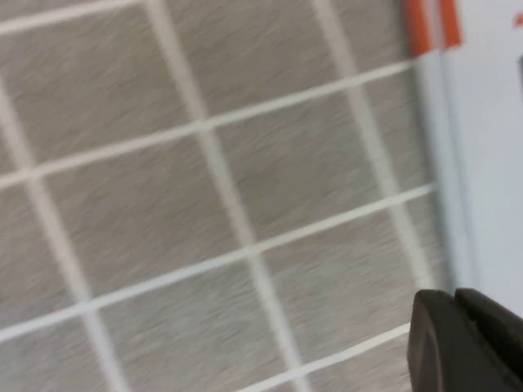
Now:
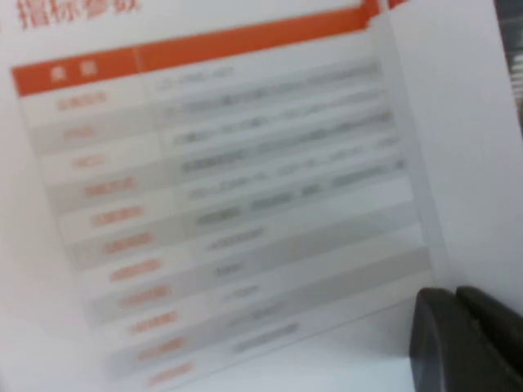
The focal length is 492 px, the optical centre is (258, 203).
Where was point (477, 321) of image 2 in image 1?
on the gripper
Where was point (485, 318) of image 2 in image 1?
on the gripper
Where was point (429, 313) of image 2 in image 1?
on the gripper
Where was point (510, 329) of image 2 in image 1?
on the gripper
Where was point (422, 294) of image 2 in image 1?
on the gripper
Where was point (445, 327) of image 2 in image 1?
on the gripper
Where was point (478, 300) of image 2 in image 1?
on the gripper
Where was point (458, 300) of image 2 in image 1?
on the gripper
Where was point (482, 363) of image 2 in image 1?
on the gripper
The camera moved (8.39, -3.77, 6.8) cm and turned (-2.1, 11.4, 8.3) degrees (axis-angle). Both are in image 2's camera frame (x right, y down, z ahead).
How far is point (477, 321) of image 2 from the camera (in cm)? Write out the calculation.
Match in image 1: it moves with the camera, so can't triangulate
Depth by eye: about 9.6 cm
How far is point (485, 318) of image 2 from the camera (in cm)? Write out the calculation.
Match in image 1: it moves with the camera, so can't triangulate
Depth by eye: about 9.5 cm
